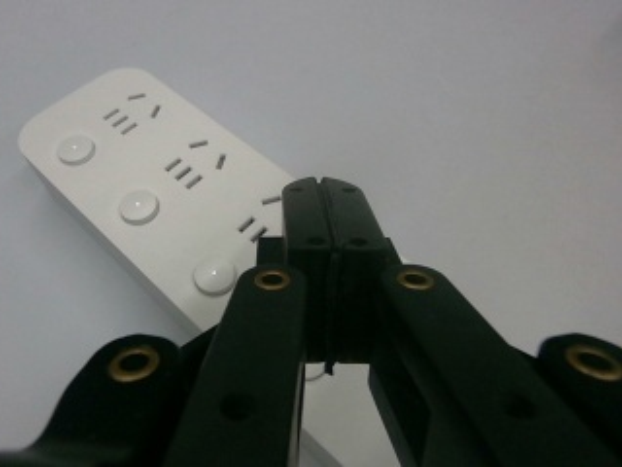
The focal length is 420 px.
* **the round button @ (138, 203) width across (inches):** 0.6
